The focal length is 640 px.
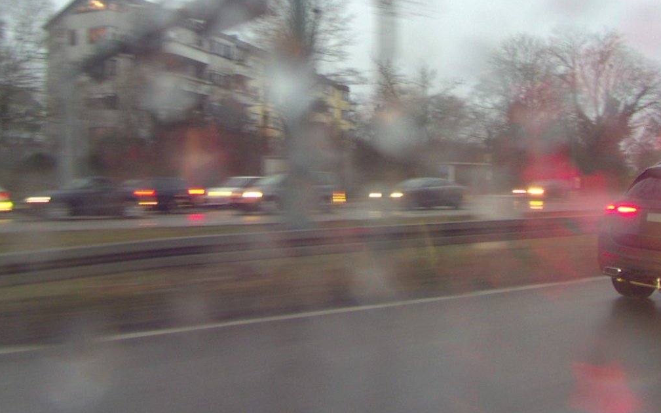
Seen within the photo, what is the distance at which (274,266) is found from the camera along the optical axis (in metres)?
9.20

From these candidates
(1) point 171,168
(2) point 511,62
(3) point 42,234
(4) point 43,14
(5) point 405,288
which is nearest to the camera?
(5) point 405,288

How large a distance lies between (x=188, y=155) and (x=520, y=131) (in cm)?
2940

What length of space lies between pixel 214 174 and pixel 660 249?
35444 millimetres

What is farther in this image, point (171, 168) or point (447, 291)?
point (171, 168)

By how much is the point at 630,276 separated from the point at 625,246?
28 centimetres

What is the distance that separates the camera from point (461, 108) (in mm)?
52523

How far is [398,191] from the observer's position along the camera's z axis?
13509mm

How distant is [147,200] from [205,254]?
554 inches

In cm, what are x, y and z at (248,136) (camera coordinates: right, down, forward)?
(-538, -441, 4159)

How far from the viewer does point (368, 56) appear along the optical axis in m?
13.0

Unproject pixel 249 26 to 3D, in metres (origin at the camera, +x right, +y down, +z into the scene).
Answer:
(-1.44, -3.08, 11.25)

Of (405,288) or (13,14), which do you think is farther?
(13,14)

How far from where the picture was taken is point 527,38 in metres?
67.3

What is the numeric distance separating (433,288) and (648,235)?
2.38 meters

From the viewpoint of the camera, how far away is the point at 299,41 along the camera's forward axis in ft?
45.3

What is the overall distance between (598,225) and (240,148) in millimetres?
36249

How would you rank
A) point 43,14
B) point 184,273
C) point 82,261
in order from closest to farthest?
point 82,261, point 184,273, point 43,14

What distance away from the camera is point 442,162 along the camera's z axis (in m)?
49.2

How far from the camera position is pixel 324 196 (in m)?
25.0

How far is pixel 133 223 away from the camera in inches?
500

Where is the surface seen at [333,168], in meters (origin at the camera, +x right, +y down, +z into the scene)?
(0.11, -2.62, 46.17)

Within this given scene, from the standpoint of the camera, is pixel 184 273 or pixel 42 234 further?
pixel 42 234
